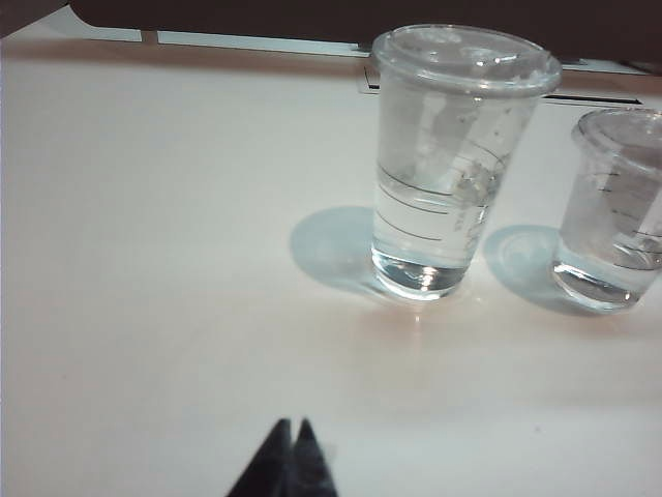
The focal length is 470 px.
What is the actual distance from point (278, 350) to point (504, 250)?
194 millimetres

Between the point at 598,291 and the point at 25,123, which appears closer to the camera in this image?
the point at 598,291

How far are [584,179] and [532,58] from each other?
8.3 cm

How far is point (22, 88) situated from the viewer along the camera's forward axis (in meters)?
0.544

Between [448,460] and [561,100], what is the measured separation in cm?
56.6

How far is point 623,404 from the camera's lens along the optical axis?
0.256 metres

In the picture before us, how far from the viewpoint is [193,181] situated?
1.342 feet

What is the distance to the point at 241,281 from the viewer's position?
0.312 meters

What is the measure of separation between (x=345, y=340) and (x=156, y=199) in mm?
207

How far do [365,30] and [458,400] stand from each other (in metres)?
0.610

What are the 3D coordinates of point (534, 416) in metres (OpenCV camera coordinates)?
(0.101, 0.087, 0.246)

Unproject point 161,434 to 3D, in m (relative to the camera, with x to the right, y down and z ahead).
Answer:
(-0.085, 0.088, 0.225)

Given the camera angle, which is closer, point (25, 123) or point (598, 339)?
point (598, 339)

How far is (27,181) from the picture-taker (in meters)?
0.390

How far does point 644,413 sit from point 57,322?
1.088 feet

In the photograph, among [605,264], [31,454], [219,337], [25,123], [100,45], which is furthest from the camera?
[100,45]

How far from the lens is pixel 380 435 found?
23.1cm

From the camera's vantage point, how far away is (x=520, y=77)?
8.80 inches

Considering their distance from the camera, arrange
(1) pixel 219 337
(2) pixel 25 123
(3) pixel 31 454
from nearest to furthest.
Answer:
(3) pixel 31 454
(1) pixel 219 337
(2) pixel 25 123

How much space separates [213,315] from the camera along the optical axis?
0.287m

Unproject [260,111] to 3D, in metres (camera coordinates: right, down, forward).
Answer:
(-0.092, -0.159, 0.541)

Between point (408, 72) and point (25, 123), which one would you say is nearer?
point (408, 72)

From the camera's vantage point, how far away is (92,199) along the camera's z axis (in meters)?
0.376
